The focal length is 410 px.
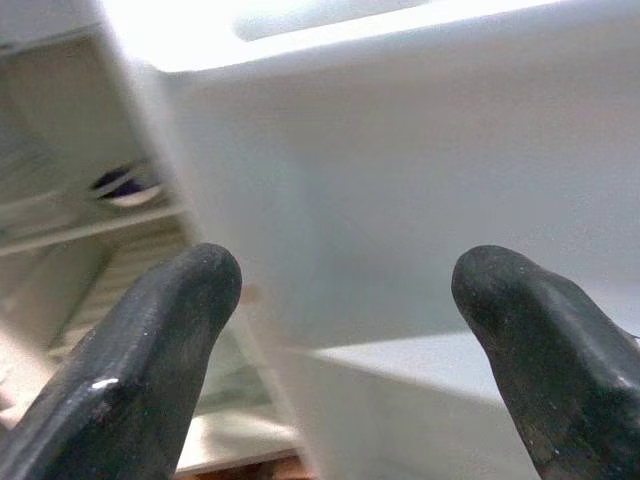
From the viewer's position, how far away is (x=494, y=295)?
0.08m

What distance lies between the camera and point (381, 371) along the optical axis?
28.4 centimetres

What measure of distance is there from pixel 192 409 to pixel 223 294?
2.6cm

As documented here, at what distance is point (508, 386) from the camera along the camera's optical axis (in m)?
0.08

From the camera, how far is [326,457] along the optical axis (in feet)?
1.35

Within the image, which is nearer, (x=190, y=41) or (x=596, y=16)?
(x=596, y=16)

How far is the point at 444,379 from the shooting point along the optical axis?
0.26 m

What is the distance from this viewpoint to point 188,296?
0.248 ft

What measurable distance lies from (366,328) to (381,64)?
7.52 inches

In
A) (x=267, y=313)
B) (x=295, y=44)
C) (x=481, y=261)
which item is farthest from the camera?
(x=267, y=313)

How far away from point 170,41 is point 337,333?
21.5 cm

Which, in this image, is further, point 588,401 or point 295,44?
point 295,44

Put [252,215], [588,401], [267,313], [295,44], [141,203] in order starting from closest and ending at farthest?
[588,401] → [295,44] → [252,215] → [267,313] → [141,203]

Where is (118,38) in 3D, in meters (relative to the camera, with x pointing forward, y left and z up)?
(0.194, 0.098, 0.097)

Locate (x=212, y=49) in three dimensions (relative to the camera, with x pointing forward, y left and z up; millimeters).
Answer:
(182, 50, 86)

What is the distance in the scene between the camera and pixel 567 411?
0.06 metres

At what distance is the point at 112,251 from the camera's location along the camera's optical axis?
31.19 inches

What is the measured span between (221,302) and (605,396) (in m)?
0.07

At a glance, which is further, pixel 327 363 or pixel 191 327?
pixel 327 363

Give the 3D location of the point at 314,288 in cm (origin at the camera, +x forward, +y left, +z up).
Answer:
(30.3, 0.6, -3.6)

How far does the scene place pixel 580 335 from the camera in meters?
0.06

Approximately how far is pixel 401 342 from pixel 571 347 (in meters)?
0.23

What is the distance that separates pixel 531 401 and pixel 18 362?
0.67 m
